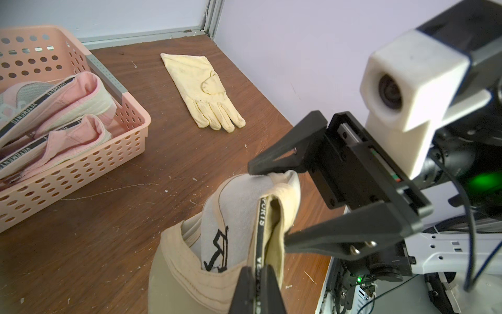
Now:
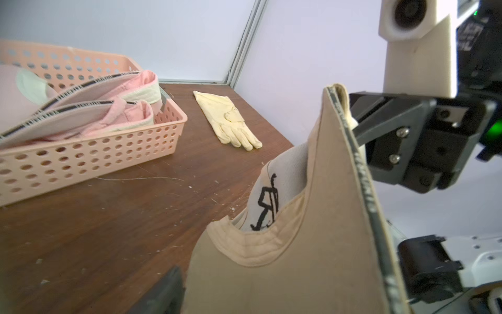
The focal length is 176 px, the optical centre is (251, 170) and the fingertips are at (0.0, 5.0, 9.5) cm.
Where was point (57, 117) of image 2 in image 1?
out of view
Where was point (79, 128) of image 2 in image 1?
[18, 173]
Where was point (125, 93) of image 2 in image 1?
[62, 113]
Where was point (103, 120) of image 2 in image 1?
[43, 159]
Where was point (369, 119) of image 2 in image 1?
[326, 225]
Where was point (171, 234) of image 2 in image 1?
[151, 248]
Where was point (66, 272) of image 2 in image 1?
[52, 306]
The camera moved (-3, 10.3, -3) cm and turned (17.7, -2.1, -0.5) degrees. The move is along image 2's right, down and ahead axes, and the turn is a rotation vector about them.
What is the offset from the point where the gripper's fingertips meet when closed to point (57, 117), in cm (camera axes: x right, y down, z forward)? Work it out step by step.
Same point in image 1: out of view, so can't triangulate
Depth ≈ 17.8 cm
Right of the camera ≈ -19.6 cm
Down from the camera ≈ -5.1 cm
From the fingertips = (right, down, depth) - fingertips = (-19.6, -5.1, 17.8) - (0.0, 5.0, 9.5) = (-19.6, -10.1, 8.3) cm
If I closed now, would that point be between the fingertips? no
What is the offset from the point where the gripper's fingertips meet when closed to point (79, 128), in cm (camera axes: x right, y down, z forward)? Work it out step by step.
Same point in image 1: (18, 173)
Lens distortion: small
With the camera's turn undone = (18, 173) rotated by (-17.7, 2.1, 0.5) degrees = (23, 226)
Parallax in y = 226 - 128 = 98 px
Pixels from centre = 226 - 170 = 56 px
Depth = (focal length · move down - pixels from centre · move ahead) / parallax = (176 · 10.3 - 56 · (-3)) / 98 = (1812.8 - (-168)) / 98 = 1980.8 / 98 = 20.2 cm
Right of the camera ≈ -19.8 cm
Down from the camera ≈ -4.6 cm
From the fingertips = (right, down, depth) - fingertips = (-19.8, -4.6, 20.2) - (0.0, 5.0, 9.5) = (-19.8, -9.6, 10.7) cm
If I closed now, would that point be between the fingertips? no
